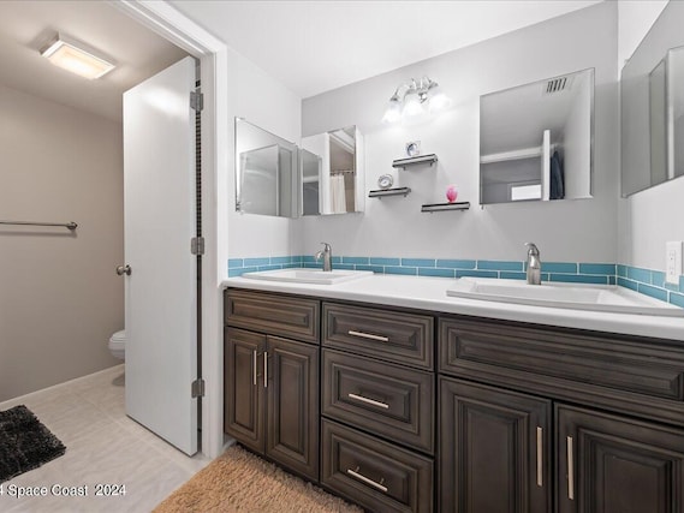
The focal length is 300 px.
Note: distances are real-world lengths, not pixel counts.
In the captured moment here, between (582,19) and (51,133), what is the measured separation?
3.52 metres

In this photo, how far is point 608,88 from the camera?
1.32 metres

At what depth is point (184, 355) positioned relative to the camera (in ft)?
5.32

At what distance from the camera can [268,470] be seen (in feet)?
4.87

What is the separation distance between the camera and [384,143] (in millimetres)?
1899

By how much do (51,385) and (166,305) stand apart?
5.08 ft

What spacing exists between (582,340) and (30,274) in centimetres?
332

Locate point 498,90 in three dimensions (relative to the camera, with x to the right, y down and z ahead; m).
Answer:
(0.83, -0.88, 1.56)

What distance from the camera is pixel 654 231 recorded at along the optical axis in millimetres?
996

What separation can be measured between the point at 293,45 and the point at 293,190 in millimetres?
885

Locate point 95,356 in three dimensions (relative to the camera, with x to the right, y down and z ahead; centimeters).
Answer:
(-212, 86, 256)

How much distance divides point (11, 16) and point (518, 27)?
254 centimetres

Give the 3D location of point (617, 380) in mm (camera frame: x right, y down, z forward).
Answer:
(718, 323, 766)

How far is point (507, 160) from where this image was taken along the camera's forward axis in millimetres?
1504

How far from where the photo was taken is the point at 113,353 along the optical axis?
228 centimetres

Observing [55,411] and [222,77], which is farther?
[55,411]

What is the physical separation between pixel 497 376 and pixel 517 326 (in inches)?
6.9

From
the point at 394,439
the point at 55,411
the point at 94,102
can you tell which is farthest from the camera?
the point at 94,102

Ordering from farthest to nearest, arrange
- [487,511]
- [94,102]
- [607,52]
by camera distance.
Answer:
[94,102], [607,52], [487,511]

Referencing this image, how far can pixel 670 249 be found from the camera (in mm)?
885

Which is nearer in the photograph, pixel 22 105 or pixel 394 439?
pixel 394 439

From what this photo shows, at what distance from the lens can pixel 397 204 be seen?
1.86 metres

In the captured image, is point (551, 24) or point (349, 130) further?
point (349, 130)
